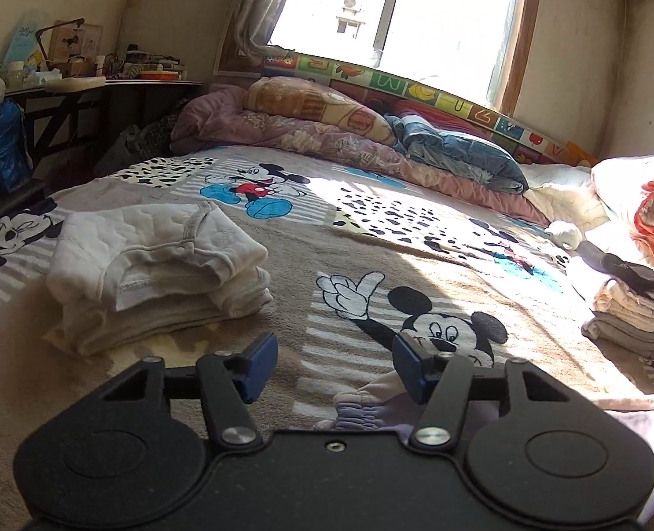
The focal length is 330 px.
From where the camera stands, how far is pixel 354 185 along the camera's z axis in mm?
869

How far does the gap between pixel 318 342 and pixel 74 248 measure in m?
0.23

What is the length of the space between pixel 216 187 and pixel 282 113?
653 millimetres

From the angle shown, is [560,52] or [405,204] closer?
[405,204]

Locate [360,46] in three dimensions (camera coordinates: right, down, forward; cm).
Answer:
(16.3, -110.5, 138.9)

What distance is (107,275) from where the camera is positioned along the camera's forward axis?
0.20 meters

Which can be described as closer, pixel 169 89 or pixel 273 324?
pixel 273 324

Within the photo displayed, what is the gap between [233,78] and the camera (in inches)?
54.70

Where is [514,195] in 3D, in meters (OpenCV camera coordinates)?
(0.743, -0.278, 1.130)

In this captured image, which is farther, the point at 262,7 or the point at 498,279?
the point at 262,7

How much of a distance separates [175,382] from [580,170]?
177.7 cm

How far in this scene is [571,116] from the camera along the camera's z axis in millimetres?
1361

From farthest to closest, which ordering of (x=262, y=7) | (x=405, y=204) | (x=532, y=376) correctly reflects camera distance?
(x=262, y=7)
(x=405, y=204)
(x=532, y=376)

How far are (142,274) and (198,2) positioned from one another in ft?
5.80

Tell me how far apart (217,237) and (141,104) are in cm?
162.3

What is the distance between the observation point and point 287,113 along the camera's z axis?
111.6 cm

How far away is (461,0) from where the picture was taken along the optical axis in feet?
4.01

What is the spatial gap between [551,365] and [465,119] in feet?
4.74

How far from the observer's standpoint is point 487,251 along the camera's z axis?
0.63 m

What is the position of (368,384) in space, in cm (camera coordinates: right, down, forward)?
(3.3, 9.6, 25.2)

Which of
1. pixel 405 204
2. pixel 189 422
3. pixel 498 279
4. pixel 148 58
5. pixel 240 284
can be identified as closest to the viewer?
pixel 189 422

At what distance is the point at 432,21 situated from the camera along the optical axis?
131.3 centimetres

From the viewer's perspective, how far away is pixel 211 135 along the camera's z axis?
42.00 inches
